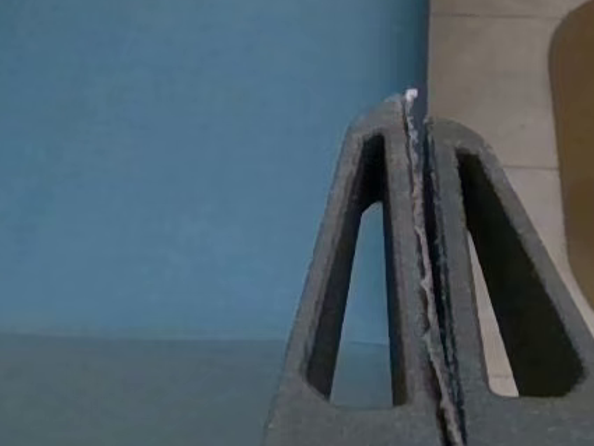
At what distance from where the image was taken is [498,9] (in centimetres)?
141.9

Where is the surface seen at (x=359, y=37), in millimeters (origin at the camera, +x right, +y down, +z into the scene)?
(50, -151, 732)

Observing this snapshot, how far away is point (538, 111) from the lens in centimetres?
127.9

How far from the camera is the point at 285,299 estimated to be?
57.9 cm

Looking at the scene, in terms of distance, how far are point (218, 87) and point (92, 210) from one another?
14.2cm

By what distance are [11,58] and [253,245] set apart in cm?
28.6

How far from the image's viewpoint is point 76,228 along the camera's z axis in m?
0.622

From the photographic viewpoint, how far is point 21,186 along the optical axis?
65.0 centimetres

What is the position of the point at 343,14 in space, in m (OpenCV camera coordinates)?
(0.037, -0.173, 0.747)

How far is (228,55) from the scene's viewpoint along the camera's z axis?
0.722 meters

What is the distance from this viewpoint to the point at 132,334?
581 millimetres

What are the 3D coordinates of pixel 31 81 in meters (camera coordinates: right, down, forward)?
(-0.212, -0.112, 0.720)

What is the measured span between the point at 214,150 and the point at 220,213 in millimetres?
58

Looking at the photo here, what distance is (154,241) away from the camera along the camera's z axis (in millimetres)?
611

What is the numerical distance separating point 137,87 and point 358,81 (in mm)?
172

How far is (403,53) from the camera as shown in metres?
0.731

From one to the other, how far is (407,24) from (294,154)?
0.608ft

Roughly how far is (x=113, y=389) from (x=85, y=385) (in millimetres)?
19
